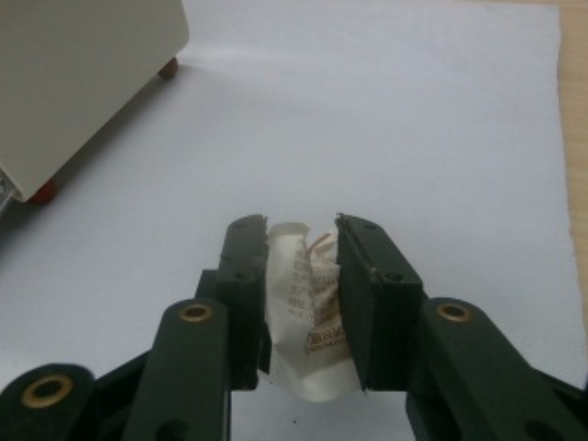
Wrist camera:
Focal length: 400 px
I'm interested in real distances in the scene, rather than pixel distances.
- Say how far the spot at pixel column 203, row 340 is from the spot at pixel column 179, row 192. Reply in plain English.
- The distance of the spot at pixel column 203, row 340 from the spot at pixel column 179, row 192 is about 14.9 cm.
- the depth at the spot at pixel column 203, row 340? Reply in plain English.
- From the lens, the spot at pixel column 203, row 340 is about 6.3 cm away.
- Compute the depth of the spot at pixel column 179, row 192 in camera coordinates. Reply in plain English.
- From where the picture was taken, the spot at pixel column 179, row 192 is about 20.1 cm away.
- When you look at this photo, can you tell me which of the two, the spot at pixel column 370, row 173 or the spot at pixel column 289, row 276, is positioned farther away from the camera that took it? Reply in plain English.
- In terms of distance to the camera, between the spot at pixel column 370, row 173 and the spot at pixel column 289, row 276 the larger belongs to the spot at pixel column 370, row 173.
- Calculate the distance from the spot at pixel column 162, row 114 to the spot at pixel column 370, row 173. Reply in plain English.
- The spot at pixel column 370, row 173 lies at a distance from the spot at pixel column 162, row 114 of about 13.2 cm.
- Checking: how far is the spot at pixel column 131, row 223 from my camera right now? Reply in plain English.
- The camera sees the spot at pixel column 131, row 223 at a depth of 18.9 cm.
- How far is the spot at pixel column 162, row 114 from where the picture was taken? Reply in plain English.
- Judging by eye, the spot at pixel column 162, row 114 is 24.2 cm from the camera.
